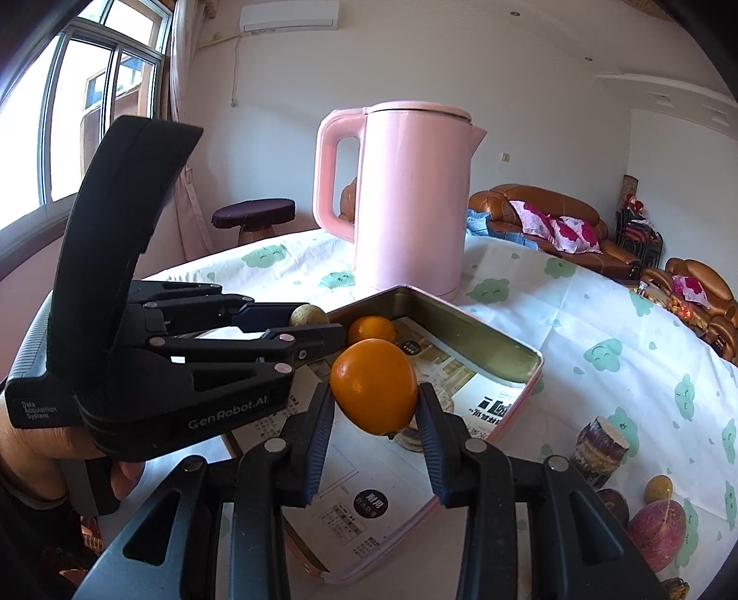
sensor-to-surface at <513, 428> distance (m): 0.18
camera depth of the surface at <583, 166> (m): 2.39
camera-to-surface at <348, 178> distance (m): 2.16
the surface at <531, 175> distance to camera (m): 2.39
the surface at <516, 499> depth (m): 0.06
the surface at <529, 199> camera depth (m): 2.25
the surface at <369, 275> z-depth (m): 0.33
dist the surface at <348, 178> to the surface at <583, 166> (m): 2.91
